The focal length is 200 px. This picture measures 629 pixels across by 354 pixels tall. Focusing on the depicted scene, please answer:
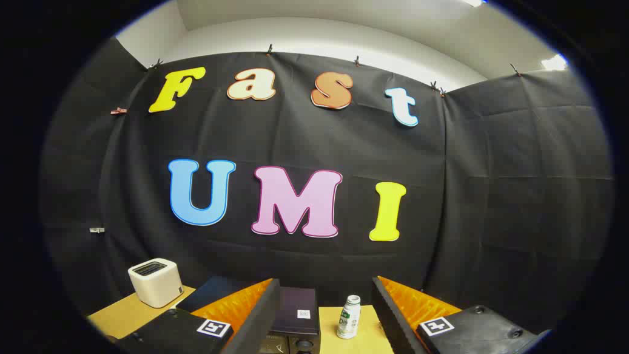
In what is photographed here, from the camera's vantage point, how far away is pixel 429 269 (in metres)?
0.848

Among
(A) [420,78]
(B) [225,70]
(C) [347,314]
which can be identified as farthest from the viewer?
(A) [420,78]

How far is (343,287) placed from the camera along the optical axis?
2.484 ft

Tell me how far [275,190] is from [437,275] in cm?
98.7

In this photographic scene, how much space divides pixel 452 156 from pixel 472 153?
0.136 m

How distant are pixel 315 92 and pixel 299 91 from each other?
75 mm

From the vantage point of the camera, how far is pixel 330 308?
62.8 centimetres

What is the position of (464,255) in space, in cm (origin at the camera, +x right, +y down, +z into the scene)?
(76.3, 43.8, 72.2)

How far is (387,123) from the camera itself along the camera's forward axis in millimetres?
948

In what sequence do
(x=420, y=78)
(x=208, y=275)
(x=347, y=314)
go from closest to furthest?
(x=347, y=314) → (x=208, y=275) → (x=420, y=78)

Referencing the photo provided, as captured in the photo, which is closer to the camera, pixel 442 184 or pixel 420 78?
pixel 442 184

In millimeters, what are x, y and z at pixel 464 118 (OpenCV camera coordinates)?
(904, -447, 915)

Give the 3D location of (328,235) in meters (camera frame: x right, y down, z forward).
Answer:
(0.056, 0.278, 0.796)

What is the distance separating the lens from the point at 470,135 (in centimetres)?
86.6

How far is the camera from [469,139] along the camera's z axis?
2.857 ft

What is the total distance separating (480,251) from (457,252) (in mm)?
141

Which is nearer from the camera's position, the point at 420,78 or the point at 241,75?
the point at 241,75

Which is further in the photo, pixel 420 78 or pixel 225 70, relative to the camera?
pixel 420 78

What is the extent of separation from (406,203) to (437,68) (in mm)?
1402

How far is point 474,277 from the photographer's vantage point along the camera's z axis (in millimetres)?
614

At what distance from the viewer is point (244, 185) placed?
790mm

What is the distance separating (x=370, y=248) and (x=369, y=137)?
1.943 feet

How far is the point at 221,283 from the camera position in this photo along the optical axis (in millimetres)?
469
